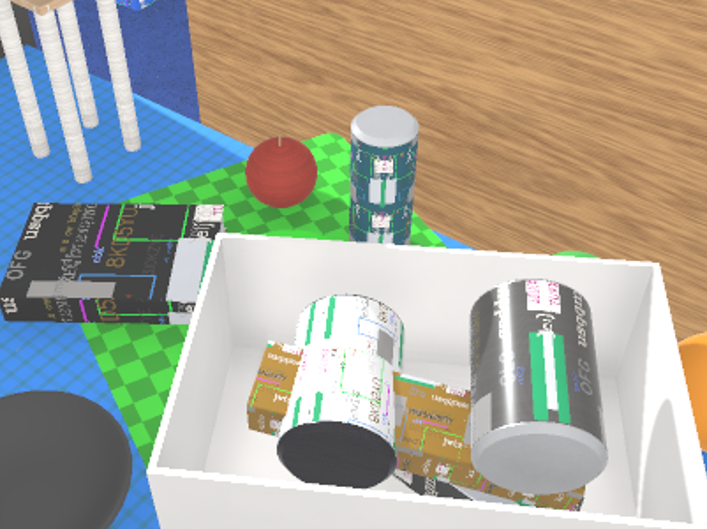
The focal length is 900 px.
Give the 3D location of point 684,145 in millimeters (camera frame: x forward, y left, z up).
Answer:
(960, -339, 122)

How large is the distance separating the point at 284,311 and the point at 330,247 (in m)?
0.077

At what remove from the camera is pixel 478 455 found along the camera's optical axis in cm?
51.4

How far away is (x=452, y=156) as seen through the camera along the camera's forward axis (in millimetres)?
1156

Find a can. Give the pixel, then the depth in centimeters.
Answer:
(535, 388), 50.5 centimeters

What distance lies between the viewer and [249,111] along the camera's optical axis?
1343 mm

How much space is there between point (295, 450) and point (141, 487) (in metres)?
0.141

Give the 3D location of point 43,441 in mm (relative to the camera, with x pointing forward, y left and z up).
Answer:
(638, 224, -128)

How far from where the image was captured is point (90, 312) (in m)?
0.724

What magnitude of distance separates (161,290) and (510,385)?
0.323m

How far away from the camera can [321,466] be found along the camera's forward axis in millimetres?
558

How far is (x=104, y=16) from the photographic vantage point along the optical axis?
31.45 inches

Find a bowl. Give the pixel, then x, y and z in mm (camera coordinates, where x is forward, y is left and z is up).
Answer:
[18, 487], at (614, 234, -156)

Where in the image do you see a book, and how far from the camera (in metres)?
(110, 263), 0.742 metres

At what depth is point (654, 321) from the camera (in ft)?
1.983

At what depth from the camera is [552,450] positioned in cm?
50.2

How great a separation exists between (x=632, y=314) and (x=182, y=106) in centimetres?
155.7
